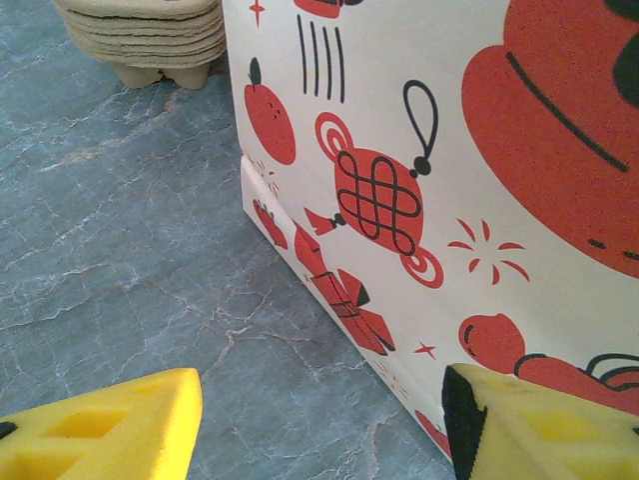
What's the length of the vector from pixel <301, 328> to pixel <551, 248>? Answer in centimetres. Leave out the unit.
Answer:
16.5
Estimate the real-world distance between pixel <562, 174> and pixel <28, 122>. Answer in centimetres. Leave out the unit.
Answer:
32.3
Tell me the distance from the camera to pixel <551, 248>. Answer in centimetres. Leave out the unit.
Answer:
8.6
Pick the nearer of pixel <562, 174> and pixel <301, 328>.
Answer:
pixel <562, 174>
please estimate depth for pixel <481, 208>
Answer in centimetres. Leave out the unit.
Answer:
9.6
